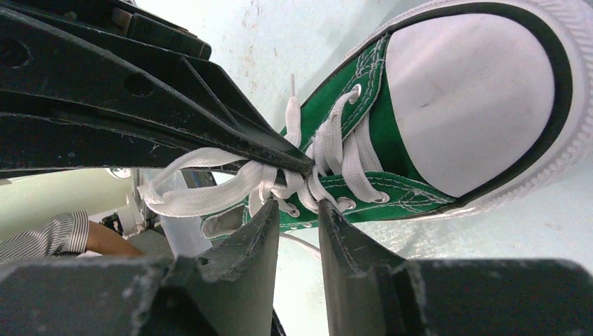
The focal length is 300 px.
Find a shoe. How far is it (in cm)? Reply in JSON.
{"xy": [443, 122], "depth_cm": 10.2}
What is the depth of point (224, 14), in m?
0.289
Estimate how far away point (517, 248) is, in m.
0.136
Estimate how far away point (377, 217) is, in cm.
14.3
